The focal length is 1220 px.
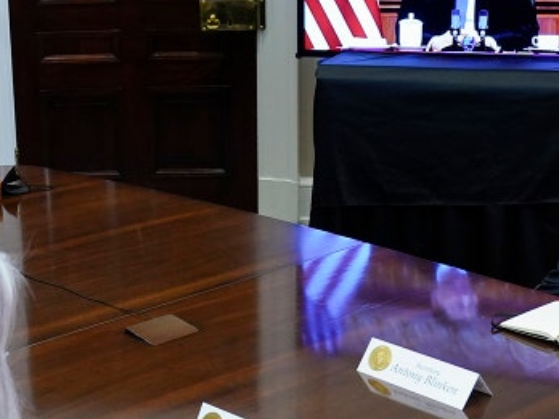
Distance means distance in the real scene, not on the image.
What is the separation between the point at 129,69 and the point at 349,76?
4.53 ft

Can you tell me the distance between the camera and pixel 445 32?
4563 millimetres

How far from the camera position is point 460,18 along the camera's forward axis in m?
4.54

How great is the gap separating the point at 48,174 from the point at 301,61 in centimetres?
215

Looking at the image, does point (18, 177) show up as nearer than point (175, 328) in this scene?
No

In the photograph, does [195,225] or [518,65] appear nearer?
[195,225]

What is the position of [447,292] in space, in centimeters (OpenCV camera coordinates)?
(33, 16, 242)

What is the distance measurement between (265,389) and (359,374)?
0.53 ft

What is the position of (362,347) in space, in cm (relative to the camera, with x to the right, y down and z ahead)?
(14, 24, 216)

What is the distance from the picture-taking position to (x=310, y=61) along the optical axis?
5.44 metres

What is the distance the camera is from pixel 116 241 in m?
2.81

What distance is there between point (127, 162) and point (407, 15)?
5.00ft

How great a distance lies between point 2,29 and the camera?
5275 mm

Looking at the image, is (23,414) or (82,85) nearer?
(23,414)

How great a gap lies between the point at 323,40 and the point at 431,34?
444 millimetres

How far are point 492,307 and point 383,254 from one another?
1.34 feet

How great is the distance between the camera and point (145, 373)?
205cm

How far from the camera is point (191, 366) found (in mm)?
2081

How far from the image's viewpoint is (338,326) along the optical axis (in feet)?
7.41

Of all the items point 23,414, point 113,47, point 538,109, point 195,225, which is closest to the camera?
point 23,414

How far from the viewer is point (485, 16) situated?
4.52 meters

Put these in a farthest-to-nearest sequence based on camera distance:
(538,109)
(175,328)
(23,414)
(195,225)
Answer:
(538,109) > (195,225) > (175,328) > (23,414)

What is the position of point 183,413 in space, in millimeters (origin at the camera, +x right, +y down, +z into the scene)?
(-148, 316, 1897)
